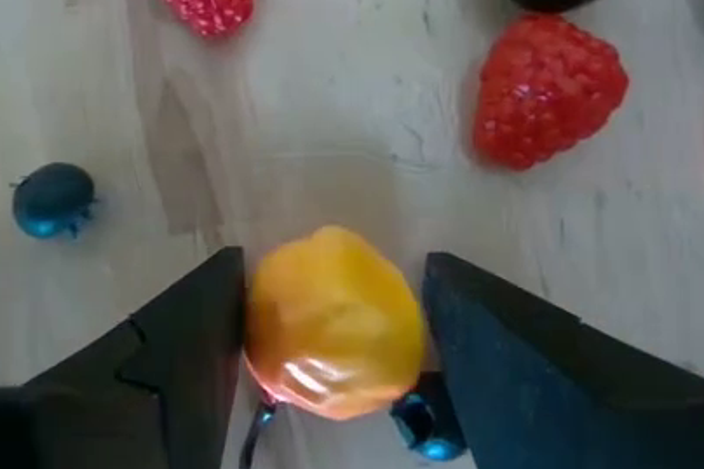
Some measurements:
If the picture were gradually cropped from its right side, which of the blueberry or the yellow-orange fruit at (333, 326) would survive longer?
the blueberry
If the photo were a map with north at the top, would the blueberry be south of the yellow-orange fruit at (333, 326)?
no
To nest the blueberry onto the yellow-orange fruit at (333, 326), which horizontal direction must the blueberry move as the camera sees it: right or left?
right
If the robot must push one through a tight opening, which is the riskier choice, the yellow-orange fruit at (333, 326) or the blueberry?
the yellow-orange fruit
